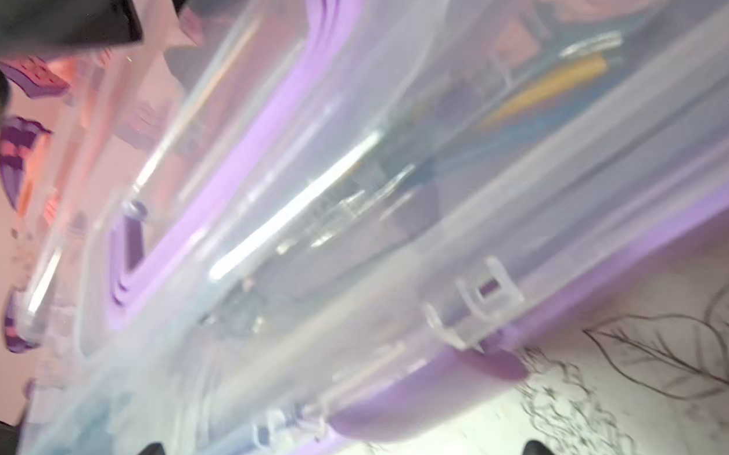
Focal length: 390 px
Distance between the surface at (635, 440) and the surface at (715, 398) please
(A) 1.8 inches (B) 1.0 inches
Answer:
B
Distance between the surface at (487, 417) and the surface at (516, 398) please
(A) 4.4 inches (B) 1.2 inches (C) 2.3 inches (D) 0.6 inches
Answer:
D
Distance between the surface at (9, 237) and the surface at (715, 348) please
(A) 12.7 inches (B) 133.5 inches (C) 60.9 inches (D) 27.8 inches
Answer:
D
Report the depth value at the surface at (516, 398).
(A) 6.5 inches (B) 3.6 inches
Answer:
A
